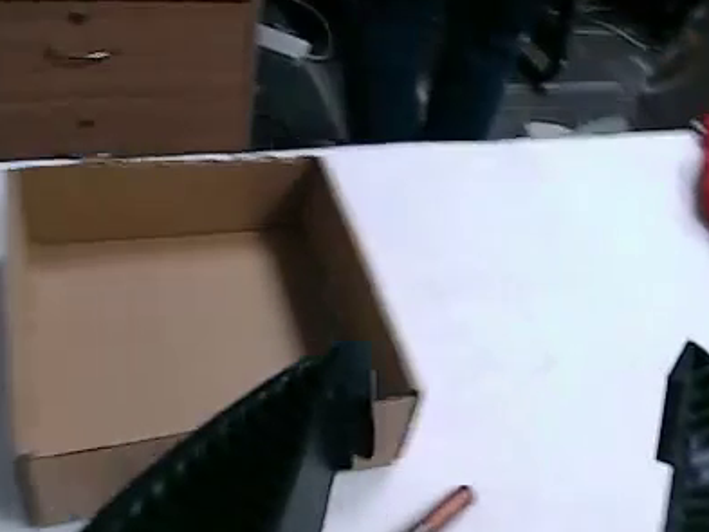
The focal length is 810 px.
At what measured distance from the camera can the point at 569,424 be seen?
401 mm

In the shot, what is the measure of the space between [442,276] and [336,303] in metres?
0.075

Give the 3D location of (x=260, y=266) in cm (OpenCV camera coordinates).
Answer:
(-5.0, 0.0, 44.2)

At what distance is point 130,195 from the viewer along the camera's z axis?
1.381 ft

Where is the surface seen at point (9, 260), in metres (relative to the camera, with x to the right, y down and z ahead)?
(-0.146, -0.003, 0.361)

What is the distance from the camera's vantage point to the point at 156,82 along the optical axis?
136.0 cm

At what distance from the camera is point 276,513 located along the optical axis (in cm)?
9.3

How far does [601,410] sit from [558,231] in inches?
5.23

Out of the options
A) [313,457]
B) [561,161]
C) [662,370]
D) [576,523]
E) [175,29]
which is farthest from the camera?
[175,29]

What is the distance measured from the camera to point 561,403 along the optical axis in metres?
0.410

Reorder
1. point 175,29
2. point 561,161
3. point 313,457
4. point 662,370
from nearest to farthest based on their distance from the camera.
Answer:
point 313,457 → point 662,370 → point 561,161 → point 175,29

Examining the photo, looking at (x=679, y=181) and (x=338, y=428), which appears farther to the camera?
(x=679, y=181)

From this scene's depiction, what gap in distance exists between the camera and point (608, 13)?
2.567 metres

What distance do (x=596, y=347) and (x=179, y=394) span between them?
221mm

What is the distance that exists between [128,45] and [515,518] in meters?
1.130

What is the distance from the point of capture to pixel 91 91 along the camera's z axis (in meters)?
1.343

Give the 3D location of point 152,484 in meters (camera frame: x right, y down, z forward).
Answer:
(-0.023, 0.025, 0.098)

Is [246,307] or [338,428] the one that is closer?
[338,428]

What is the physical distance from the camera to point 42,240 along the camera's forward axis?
0.426 meters

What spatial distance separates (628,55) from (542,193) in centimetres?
207.7

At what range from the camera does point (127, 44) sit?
1.299 meters

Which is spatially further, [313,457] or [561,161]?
[561,161]

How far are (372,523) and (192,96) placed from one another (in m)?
1.159
